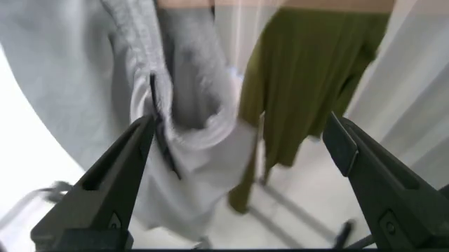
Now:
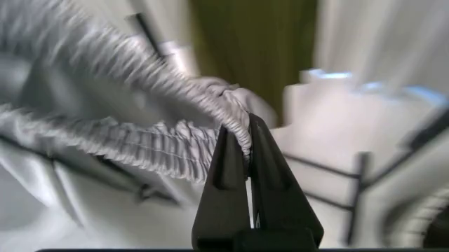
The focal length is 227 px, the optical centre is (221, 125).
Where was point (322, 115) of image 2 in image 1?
[324, 174]
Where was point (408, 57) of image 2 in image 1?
[415, 150]
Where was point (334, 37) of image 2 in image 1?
[355, 110]
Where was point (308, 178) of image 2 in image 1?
[293, 225]
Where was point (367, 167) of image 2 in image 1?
[351, 236]
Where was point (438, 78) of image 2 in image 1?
[437, 178]
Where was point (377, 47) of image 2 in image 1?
[390, 132]
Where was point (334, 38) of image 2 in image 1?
[355, 110]
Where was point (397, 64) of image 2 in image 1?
[404, 153]
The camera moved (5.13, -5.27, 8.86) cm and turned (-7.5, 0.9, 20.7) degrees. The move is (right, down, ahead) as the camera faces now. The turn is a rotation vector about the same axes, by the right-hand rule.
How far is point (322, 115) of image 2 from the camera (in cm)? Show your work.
Same point in image 1: (324, 174)
Lens distortion: small
With the camera's turn undone = (324, 174) rotated by (7.5, -0.9, -20.7) degrees = (324, 106)
Parallax in y = 106 − 115 = -9 px, too small to triangulate
Depth by eye ≈ 119.6 cm
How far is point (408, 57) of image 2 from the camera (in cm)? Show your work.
Same point in image 1: (415, 150)
Lens distortion: too large to triangulate
Depth by eye ≈ 96.8 cm
